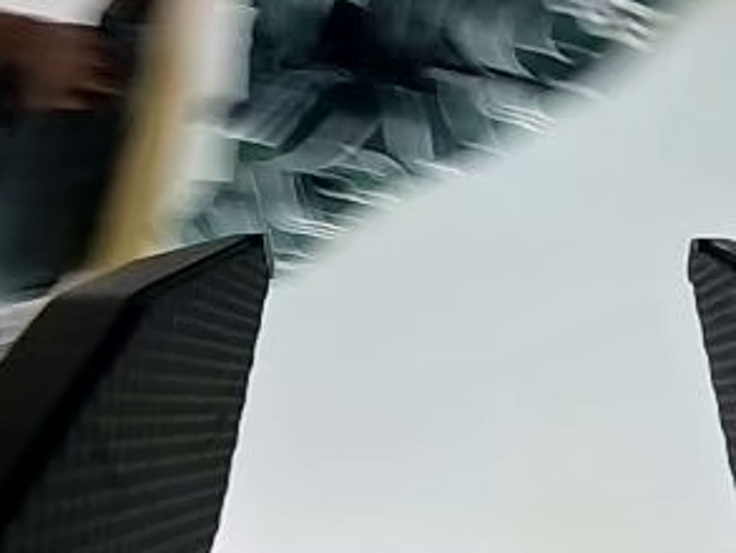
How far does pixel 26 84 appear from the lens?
103.7 cm

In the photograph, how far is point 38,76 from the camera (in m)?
1.015

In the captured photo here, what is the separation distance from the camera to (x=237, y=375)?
0.096 m

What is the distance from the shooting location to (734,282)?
7.8 centimetres

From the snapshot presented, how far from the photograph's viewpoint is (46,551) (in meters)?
0.063

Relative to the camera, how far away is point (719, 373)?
87mm

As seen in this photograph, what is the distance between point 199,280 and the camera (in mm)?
83

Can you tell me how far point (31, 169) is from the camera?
98.5 centimetres
